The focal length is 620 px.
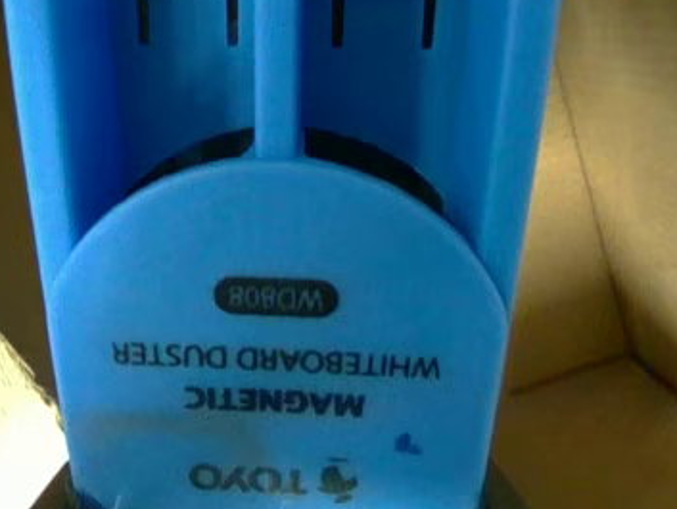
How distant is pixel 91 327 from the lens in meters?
0.065

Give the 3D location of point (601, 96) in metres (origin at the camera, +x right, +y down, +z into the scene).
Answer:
(0.067, -0.041, 0.167)

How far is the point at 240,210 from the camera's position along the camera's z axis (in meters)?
0.061

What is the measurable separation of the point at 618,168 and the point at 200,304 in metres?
0.144

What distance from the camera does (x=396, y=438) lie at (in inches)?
2.78

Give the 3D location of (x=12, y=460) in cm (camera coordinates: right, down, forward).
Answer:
(-11.8, 7.4, 21.3)

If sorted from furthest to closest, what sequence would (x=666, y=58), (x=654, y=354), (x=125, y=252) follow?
(x=654, y=354), (x=666, y=58), (x=125, y=252)

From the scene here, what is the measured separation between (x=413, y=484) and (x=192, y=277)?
35 mm

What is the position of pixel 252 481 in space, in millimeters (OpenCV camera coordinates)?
(-10, 27, 72)

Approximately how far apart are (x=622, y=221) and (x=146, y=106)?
0.492 feet

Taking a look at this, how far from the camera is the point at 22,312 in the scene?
0.095 m

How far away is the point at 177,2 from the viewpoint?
2.78 inches

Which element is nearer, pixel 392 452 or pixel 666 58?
pixel 392 452

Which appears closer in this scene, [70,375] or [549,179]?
[70,375]

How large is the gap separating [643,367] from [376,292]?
0.173 m

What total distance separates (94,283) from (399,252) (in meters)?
0.032

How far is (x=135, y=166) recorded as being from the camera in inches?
3.01

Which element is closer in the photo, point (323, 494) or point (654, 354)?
point (323, 494)

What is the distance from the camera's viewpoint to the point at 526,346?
21.8 cm

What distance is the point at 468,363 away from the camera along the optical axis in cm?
6.8

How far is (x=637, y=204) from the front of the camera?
17.1 centimetres

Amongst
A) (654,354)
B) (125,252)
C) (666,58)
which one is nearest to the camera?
(125,252)
